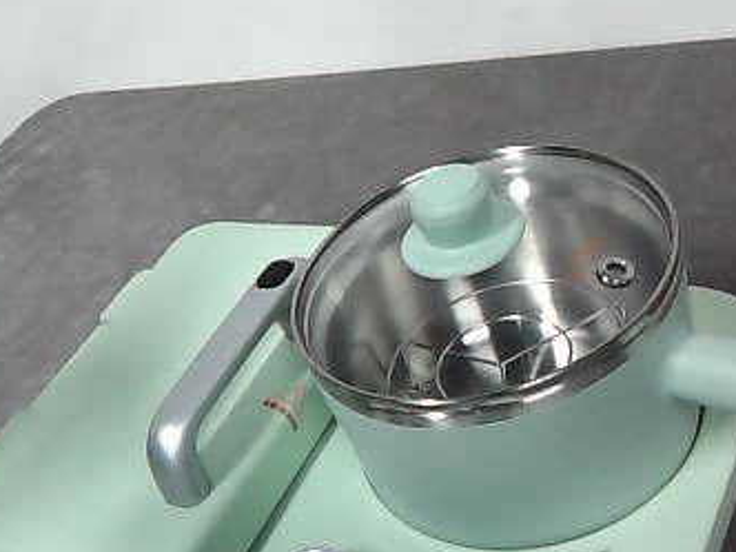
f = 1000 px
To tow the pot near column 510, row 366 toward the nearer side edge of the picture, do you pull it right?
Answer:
yes
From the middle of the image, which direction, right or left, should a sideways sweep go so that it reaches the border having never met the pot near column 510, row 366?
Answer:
left
